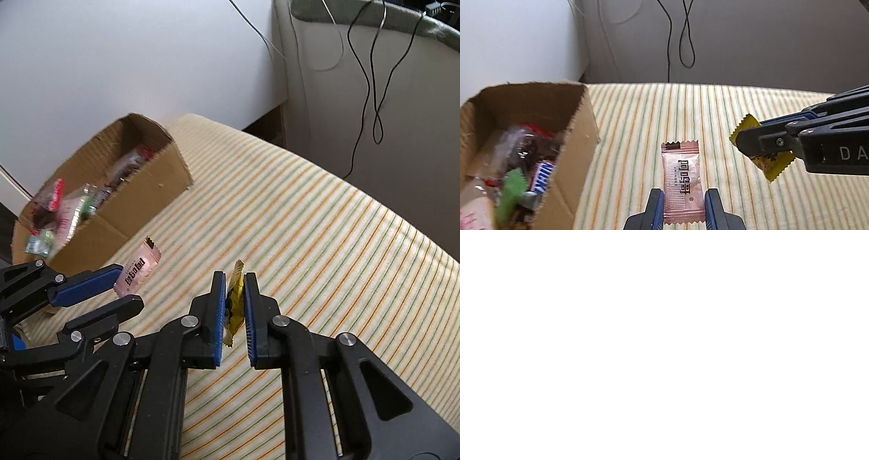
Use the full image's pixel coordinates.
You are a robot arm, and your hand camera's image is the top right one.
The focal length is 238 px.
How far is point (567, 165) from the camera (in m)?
0.152
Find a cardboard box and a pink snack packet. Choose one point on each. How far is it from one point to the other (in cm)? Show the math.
Cardboard box: at (573, 156), depth ≈ 16.3 cm
Pink snack packet: at (682, 182), depth ≈ 12.3 cm
Offset in the image plane ≈ 8.2 cm
Depth offset = 16.3 - 12.3 = 4.0 cm
Total distance = √(offset in the image plane² + depth offset²) = √(8.2² + 4.0²) = 9.1 cm
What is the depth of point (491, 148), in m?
0.209
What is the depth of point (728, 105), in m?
0.281
